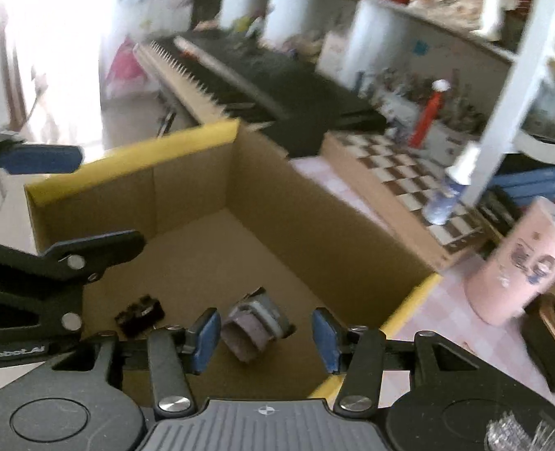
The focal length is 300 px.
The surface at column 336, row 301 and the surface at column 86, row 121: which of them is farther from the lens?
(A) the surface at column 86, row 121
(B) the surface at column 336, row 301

A

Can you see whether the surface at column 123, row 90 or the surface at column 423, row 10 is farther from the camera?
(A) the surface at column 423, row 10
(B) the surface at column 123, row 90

B

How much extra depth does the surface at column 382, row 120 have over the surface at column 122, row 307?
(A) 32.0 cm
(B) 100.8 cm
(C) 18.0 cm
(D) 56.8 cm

A

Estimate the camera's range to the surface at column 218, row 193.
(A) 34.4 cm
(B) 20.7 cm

A

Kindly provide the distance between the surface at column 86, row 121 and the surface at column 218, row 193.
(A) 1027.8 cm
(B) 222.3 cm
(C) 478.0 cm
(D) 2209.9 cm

B

